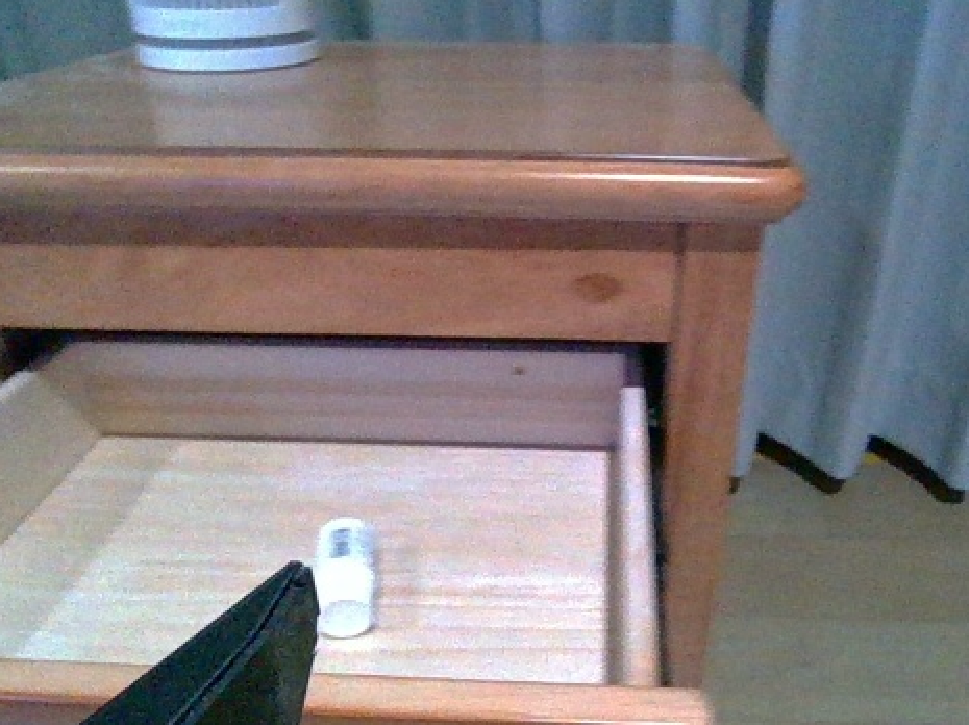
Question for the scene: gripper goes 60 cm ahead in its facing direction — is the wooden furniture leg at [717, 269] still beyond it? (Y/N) N
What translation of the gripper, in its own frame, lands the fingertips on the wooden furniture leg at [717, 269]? 5.6 cm to the right / 7.2 cm down / 30.4 cm forward
